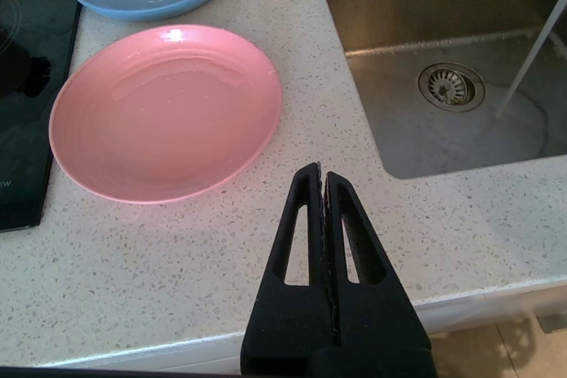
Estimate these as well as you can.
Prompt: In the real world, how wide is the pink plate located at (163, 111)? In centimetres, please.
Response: 20 cm

